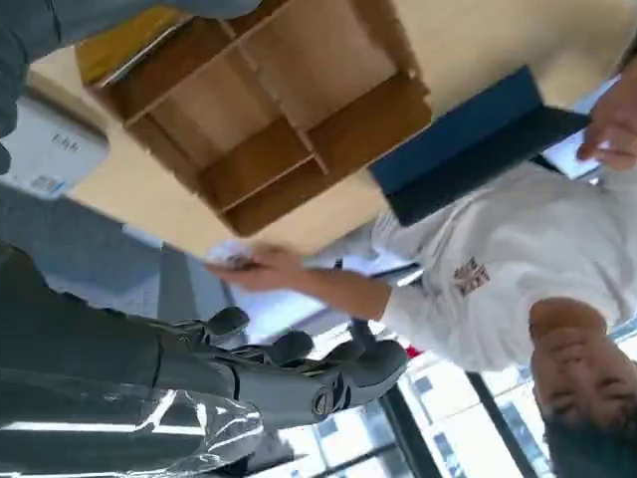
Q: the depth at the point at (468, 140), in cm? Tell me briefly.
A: The camera sees the point at (468, 140) at a depth of 60.2 cm.
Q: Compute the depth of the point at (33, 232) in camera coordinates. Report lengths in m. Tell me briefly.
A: The point at (33, 232) sits 1.526 m from the camera.
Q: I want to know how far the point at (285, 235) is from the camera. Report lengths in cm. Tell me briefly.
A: From the lens, the point at (285, 235) is about 69.6 cm away.
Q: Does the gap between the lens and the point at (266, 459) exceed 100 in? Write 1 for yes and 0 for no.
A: 0
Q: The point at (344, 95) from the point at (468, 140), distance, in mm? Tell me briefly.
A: As the crow flies, the point at (344, 95) to the point at (468, 140) is 293 mm.
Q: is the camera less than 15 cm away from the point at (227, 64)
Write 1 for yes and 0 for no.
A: 0
